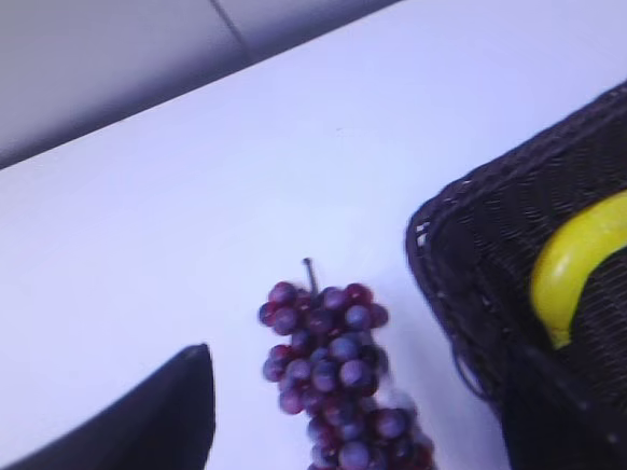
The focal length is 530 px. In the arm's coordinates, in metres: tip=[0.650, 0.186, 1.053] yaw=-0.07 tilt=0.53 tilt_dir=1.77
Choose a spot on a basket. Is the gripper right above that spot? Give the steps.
Basket: pixel (593, 412)
Going straight down, the gripper lands at: (410, 341)
Offset right in the picture ≈ 0.043 m
Offset up in the picture ≈ 0.000 m
Picture right, in the arm's axes = (cos(yaw), sin(yaw)) = (cos(-0.07), sin(-0.07)) = (0.998, -0.070)
Picture up, in the arm's axes = (-sin(yaw), cos(yaw)) = (0.070, 0.998)
Move = offset right × picture right + offset up × picture up = 0.043 × (0.998, -0.070) + 0.000 × (0.070, 0.998) = (0.043, -0.003) m
Target = tip + move = (0.650, 0.186) + (0.043, -0.003) = (0.693, 0.183) m
Length of the move = √(0.043² + (-0.003)²) = 0.043 m
Lined up (within 0.02 m)? 0.043 ≥ 0.02, so no
